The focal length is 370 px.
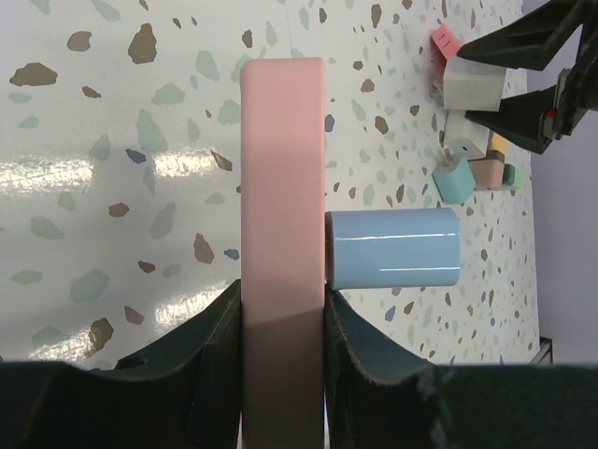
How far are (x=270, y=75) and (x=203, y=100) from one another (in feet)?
0.429

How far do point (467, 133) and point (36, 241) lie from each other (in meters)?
0.401

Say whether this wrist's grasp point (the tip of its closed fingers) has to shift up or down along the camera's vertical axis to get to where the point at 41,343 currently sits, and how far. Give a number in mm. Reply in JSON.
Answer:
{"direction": "down", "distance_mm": 32}

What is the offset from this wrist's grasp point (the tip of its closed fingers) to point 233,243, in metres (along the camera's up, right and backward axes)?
(0.014, -0.040, -0.097)

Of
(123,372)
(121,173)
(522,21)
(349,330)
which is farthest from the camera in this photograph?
(522,21)

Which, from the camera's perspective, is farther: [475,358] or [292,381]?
[475,358]

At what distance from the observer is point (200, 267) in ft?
0.754

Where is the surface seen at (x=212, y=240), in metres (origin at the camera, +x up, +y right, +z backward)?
(-0.009, -0.060, -0.235)

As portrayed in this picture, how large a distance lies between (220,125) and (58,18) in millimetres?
97

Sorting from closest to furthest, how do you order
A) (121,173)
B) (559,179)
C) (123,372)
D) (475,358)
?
(123,372) < (121,173) < (475,358) < (559,179)

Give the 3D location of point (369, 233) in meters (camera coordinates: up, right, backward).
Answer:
(-0.002, 0.021, -0.117)

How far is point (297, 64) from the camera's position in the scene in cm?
11.5

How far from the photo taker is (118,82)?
0.646ft

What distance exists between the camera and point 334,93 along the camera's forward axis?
30.5 centimetres

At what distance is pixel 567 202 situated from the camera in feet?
2.004

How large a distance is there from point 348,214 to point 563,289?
27.42 inches

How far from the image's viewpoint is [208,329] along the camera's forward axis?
0.308 feet

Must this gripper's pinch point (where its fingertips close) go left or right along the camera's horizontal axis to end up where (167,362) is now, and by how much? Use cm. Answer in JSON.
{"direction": "left", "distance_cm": 1.9}

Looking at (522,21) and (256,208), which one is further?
(522,21)

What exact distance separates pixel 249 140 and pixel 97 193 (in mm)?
122

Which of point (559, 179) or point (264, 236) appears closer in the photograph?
point (264, 236)

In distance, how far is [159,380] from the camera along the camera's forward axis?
0.182 ft

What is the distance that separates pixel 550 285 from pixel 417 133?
471mm

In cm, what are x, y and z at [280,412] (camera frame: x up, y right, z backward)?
(-5.8, -0.8, -11.4)

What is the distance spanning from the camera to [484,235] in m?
0.498

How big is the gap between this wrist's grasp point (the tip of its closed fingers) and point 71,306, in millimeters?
118

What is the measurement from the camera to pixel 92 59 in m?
0.189
